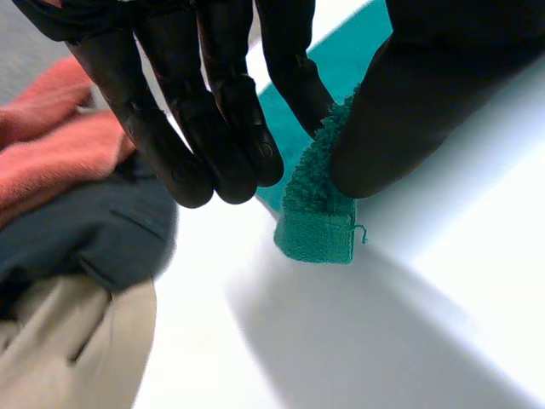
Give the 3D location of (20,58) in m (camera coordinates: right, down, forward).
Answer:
(-0.423, -0.249, 0.554)

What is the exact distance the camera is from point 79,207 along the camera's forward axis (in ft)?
0.884

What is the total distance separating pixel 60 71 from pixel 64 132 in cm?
8.1

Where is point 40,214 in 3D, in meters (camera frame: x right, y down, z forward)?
(-0.183, 0.005, 0.260)

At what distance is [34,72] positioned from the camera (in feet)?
1.864

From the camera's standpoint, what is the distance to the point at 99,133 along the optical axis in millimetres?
355

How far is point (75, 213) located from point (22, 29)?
0.478 metres

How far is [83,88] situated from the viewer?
371 millimetres

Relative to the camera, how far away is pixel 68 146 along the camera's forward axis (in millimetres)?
303

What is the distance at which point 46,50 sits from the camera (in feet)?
1.859

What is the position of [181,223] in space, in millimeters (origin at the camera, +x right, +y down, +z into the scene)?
(-87, 15, 316)

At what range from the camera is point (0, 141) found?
0.958ft

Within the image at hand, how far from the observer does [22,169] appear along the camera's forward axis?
255mm

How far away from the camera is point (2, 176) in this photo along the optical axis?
246 millimetres

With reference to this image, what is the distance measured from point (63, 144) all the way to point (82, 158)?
37 millimetres
